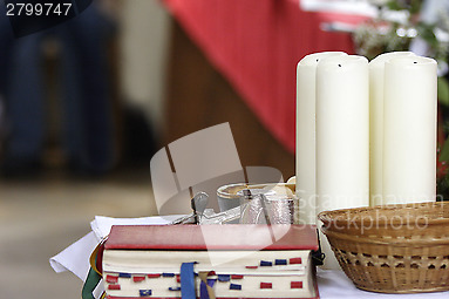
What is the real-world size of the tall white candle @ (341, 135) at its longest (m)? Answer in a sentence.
It's 0.26 m long.
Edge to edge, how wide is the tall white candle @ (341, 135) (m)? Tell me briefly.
0.07 m
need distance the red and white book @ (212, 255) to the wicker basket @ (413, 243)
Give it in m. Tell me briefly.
Straight line: 0.23 m.
